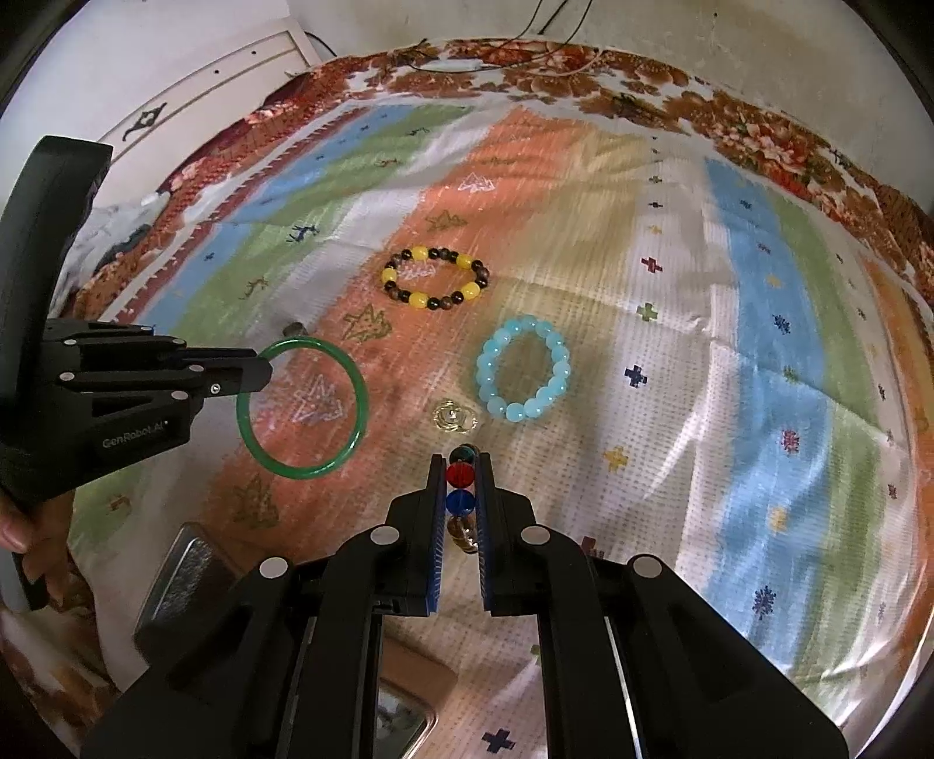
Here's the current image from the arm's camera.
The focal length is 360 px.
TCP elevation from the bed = 2.6 inches.
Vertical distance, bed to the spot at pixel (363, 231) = 0.0 inches.
